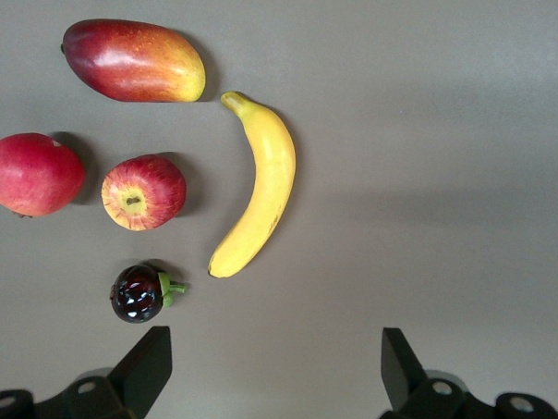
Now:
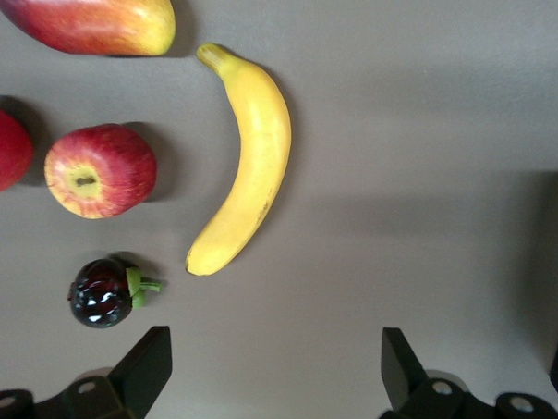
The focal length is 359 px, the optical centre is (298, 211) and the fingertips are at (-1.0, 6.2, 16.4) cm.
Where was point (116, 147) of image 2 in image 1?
[158, 174]
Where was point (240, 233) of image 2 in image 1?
[255, 241]
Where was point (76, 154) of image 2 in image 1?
[127, 179]
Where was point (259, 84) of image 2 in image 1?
[270, 124]
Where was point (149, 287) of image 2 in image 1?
[175, 289]
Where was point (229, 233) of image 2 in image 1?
[246, 241]
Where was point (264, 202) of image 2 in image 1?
[274, 216]
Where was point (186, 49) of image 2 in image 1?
[211, 95]
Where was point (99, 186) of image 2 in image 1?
[145, 204]
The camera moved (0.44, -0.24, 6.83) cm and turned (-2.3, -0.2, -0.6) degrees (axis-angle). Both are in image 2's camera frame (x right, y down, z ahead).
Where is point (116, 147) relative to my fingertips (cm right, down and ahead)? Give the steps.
Same point in image 1: (158, 174)
Lens distortion: small
Without the rotation = (158, 174) rotated by (2.3, 0.2, 0.6) degrees = (159, 158)
Disparity in x = 159 − 116 = 43 px
Pixels from centre = 159 − 298 = -139 px
Depth = (focal length × move right − pixels from centre × move ahead) ÷ disparity = (359 × 0.44 − (-139) × 6.83) ÷ 43 = (157.96 − (-949.37)) ÷ 43 = 1107.33 ÷ 43 = 25.8 cm
Right of the camera = (x − centre x) × depth ÷ focal length = (116 − 298) × 25.8 ÷ 359 = -13.1 cm
Down from the camera = (y − centre y) × depth ÷ focal length = (147 − 211) × 25.8 ÷ 359 = -4.6 cm
From the fingertips = (right, down, depth) − fingertips = (-13.1, -4.6, 25.8) − (-1.0, 6.2, 16.4) = (-12.1, -10.8, 9.4) cm
Between the fingers? no
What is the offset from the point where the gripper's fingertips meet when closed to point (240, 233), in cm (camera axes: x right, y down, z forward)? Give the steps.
Same point in image 1: (255, 241)
Lens distortion: small
Without the rotation = (255, 241) rotated by (2.3, 0.2, 0.6) degrees = (256, 226)
Disparity in x = 256 − 240 = 16 px
Pixels from centre = 256 − 298 = -42 px
Depth = (focal length × move right − pixels from centre × move ahead) ÷ disparity = (359 × 0.44 − (-42) × 6.83) ÷ 16 = (157.96 − (-286.86)) ÷ 16 = 444.82 ÷ 16 = 27.8 cm
Right of the camera = (x − centre x) × depth ÷ focal length = (240 − 298) × 27.8 ÷ 359 = -4.5 cm
Down from the camera = (y − centre y) × depth ÷ focal length = (233 − 211) × 27.8 ÷ 359 = 1.7 cm
From the fingertips = (right, down, depth) − fingertips = (-4.5, 1.7, 27.8) − (-1.0, 6.2, 16.4) = (-3.5, -4.5, 11.4) cm
Between the fingers? no
